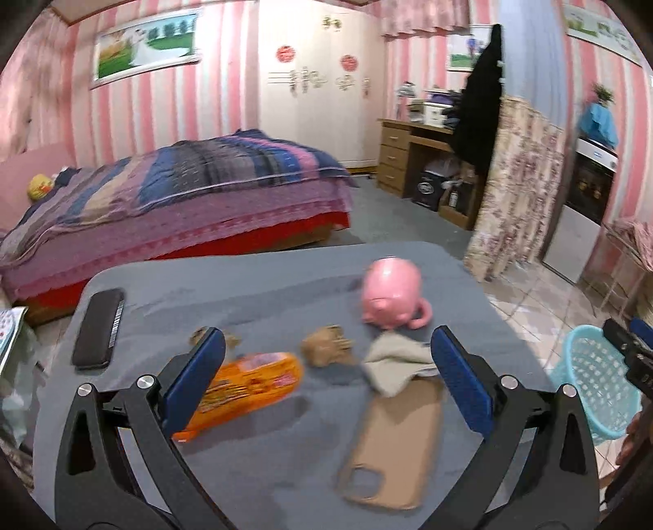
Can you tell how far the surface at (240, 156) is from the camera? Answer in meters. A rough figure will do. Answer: 1.09m.
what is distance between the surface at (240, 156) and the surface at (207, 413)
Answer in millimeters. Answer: 1151mm.
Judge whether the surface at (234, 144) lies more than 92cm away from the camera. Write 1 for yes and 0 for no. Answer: 1
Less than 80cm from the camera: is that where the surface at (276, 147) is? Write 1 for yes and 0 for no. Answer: 0
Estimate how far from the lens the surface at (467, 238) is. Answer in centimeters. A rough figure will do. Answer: 166cm.
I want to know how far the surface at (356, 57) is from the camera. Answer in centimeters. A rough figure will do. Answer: 219cm.
